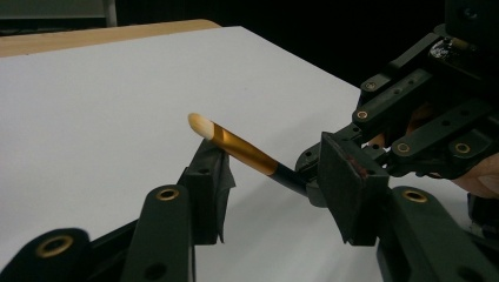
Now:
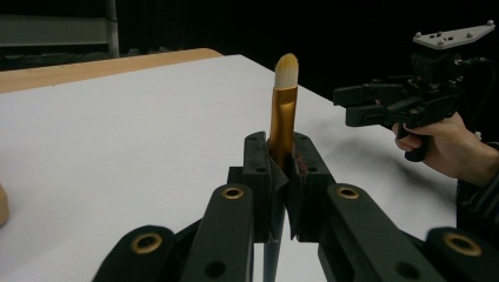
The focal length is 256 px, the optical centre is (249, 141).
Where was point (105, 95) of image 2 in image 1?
[86, 67]
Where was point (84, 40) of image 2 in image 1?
[80, 13]
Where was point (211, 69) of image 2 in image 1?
[207, 41]
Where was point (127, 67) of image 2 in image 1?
[115, 38]
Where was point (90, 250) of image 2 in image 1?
hidden
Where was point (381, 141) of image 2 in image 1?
hidden
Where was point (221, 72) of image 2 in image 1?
[218, 44]
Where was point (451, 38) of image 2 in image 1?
moved
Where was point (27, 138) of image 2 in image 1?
out of view
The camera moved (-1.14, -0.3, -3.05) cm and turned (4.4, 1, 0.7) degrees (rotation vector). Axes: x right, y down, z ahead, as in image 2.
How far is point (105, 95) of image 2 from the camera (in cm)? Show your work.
Match in image 1: (86, 67)
Lens distortion: small
Corrected for the turn = (86, 67) rotated by (-4.4, -1, -0.7) degrees = (82, 89)
Shift in x = 82 - 105 = -23 px
Pixels from centre = 82 - 249 = -167 px
Depth = (focal length × move right - pixels from centre × move ahead) / shift = (256 × (-1.14) - (-167) × (-3.05)) / (-23) = (-291.84 - 509.35) / (-23) = -801.19 / (-23) = 34.8 cm
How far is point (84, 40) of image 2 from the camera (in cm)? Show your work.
Match in image 1: (80, 13)
Lens distortion: small
Corrected for the turn = (80, 13) rotated by (-4.4, -1, -0.7) degrees = (78, 37)
Shift in x = 78 - 84 = -6 px, too small to triangulate
Estimated depth ≈ 145.9 cm
